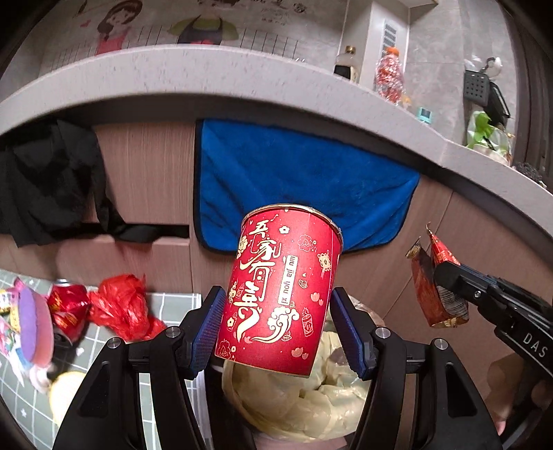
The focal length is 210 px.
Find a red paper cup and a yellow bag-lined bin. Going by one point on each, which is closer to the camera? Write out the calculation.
Red paper cup: pixel (282, 291), depth ~ 9.1 cm
Yellow bag-lined bin: pixel (311, 408), depth ~ 17.5 cm
Depths: 9.1 < 17.5
Closer to the camera: red paper cup
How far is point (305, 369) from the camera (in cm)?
8.2
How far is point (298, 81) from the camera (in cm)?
17.8
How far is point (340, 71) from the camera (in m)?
0.47
